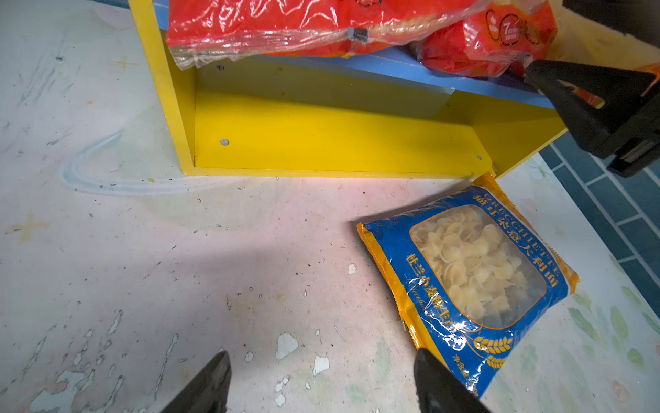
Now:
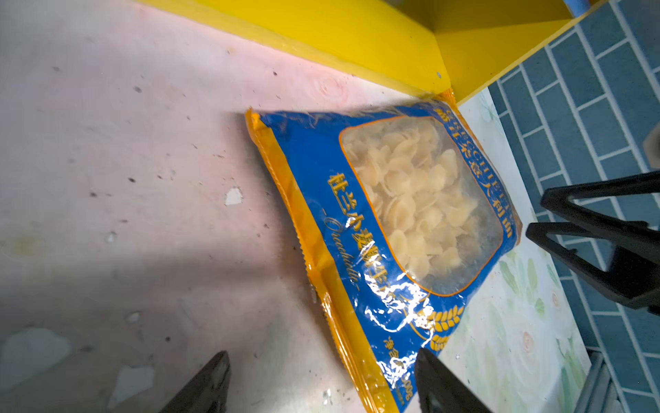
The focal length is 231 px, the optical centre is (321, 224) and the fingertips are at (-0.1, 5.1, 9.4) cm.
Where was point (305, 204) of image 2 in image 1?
[394, 273]
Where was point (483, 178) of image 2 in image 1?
[522, 242]
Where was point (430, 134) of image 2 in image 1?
[472, 215]
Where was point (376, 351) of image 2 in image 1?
[448, 363]
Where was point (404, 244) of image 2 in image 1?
[460, 294]
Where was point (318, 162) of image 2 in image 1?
[399, 249]
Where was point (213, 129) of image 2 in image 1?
[338, 233]
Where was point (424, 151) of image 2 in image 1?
[469, 228]
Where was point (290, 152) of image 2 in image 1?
[383, 245]
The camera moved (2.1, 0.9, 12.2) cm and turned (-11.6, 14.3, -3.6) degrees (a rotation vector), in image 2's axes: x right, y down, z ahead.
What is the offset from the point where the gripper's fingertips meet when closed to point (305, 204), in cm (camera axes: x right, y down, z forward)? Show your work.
In image 1: (394, 273)
Lens distortion: small
Without the rotation = (394, 273) rotated by (11.6, -14.3, 3.6) degrees = (331, 227)
Parallax in x = 331 − 305 = 26 px
Pixels from centre = 331 − 321 = 10 px
Depth = (focal length × move right − pixels from centre × move ahead) / parallax = (231 × 2.1 − 10 × 12.2) / 26 = (485.1 − 122) / 26 = 363.1 / 26 = 14.0 cm
Right of the camera = (x − centre x) × depth / focal length = (305 − 321) × 14.0 / 231 = -1.0 cm
Down from the camera = (y − centre y) × depth / focal length = (204 − 224) × 14.0 / 231 = -1.2 cm
From the fingertips = (right, down, depth) − fingertips = (-1.0, -1.2, 14.0) − (-0.1, 5.1, 9.4) = (-0.9, -6.3, 4.6) cm
Is that point where the fingertips would close? no
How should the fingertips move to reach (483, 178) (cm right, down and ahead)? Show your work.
In image 1: (522, 242)
Lens distortion: small
Without the rotation = (522, 242) rotated by (11.6, -14.3, 3.6) degrees = (437, 205)
Parallax in x = 437 − 483 = -46 px
Pixels from centre = 437 − 321 = 116 px
Depth = (focal length × move right − pixels from centre × move ahead) / parallax = (231 × 2.1 − 116 × 12.2) / (-46) = (485.1 − 1415.2) / (-46) = -930.1 / (-46) = 20.2 cm
Right of the camera ≈ 14.2 cm
Down from the camera ≈ -3.8 cm
From the fingertips = (right, down, depth) − fingertips = (14.2, -3.8, 20.2) − (-0.1, 5.1, 9.4) = (14.3, -8.9, 10.8) cm
Is that point where the fingertips would close? no
